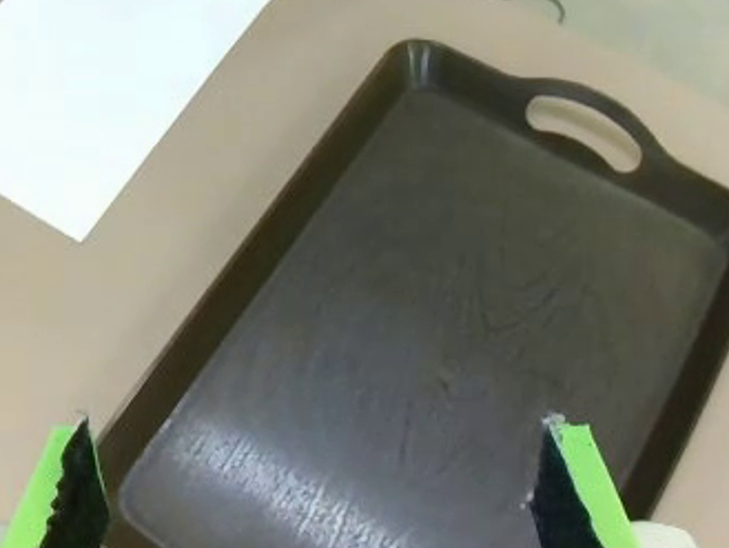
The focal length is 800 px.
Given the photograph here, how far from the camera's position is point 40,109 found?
0.562m

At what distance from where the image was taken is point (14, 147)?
550 millimetres

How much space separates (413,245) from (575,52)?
7.97 inches

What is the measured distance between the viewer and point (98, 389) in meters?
0.484

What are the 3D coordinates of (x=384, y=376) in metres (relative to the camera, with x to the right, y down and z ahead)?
(0.012, 0.061, 0.479)

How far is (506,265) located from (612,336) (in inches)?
3.19

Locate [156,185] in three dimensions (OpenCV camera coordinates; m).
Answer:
(-0.143, -0.060, 0.536)

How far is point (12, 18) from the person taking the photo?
23.48 inches

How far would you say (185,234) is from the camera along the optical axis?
1.711 ft

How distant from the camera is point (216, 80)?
566mm

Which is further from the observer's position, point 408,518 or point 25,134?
point 25,134

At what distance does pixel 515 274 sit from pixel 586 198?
2.93 inches

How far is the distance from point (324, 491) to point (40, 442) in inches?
7.12

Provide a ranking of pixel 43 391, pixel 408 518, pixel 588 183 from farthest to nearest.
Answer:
pixel 588 183 → pixel 43 391 → pixel 408 518

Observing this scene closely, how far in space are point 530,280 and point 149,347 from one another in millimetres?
243

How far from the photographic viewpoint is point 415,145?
0.534 meters

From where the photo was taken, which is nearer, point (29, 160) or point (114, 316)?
point (114, 316)

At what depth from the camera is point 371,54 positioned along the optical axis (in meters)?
0.571

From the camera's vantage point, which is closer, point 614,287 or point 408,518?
point 408,518

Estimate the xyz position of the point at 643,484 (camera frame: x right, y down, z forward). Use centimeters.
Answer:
(16.2, 12.4, 43.8)

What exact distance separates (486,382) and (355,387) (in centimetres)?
7.8

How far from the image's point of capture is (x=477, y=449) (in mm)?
461

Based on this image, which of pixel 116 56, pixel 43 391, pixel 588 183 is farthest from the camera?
pixel 116 56
